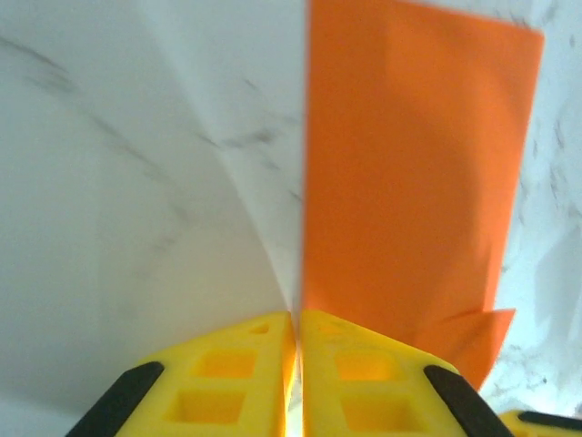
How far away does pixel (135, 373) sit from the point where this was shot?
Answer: 0.060 m.
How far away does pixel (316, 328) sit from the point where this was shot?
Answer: 0.078 m.
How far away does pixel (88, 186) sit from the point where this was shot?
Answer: 0.060 m.
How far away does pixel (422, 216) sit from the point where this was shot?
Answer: 0.112 m.
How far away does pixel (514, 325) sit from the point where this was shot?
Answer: 0.172 m.
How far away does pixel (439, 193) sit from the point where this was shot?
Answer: 0.114 m.
